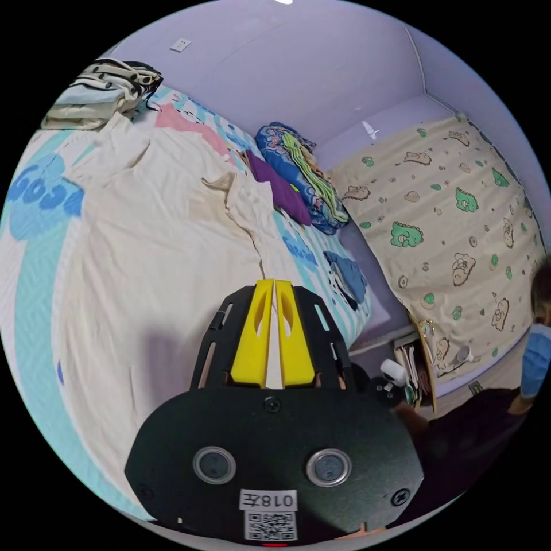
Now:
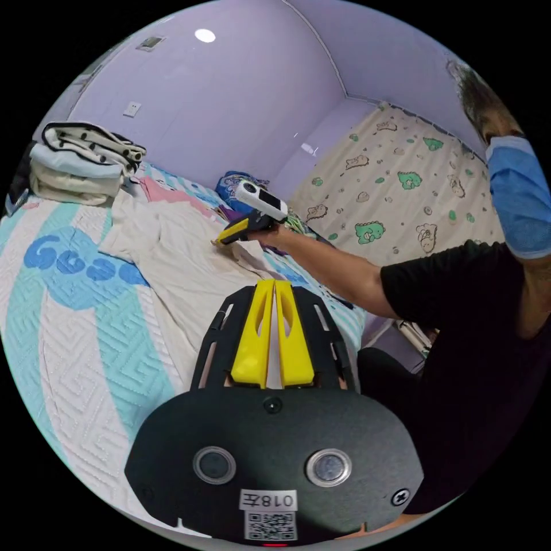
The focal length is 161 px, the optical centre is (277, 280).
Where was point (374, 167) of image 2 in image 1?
[434, 171]
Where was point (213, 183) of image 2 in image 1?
[254, 130]
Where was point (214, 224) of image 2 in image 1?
[225, 164]
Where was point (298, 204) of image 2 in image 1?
[340, 178]
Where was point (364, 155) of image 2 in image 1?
[427, 154]
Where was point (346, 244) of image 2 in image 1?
[377, 238]
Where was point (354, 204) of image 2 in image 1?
[400, 200]
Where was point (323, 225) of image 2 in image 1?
[359, 209]
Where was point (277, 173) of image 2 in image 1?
[327, 140]
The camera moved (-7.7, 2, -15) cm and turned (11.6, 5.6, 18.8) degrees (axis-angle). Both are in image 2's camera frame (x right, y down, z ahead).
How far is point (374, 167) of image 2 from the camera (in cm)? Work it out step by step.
In image 1: (434, 171)
Lens distortion: too large to triangulate
Depth: about 143.1 cm
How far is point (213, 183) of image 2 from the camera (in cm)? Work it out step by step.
In image 1: (254, 130)
Lens distortion: too large to triangulate
Depth: about 167.9 cm
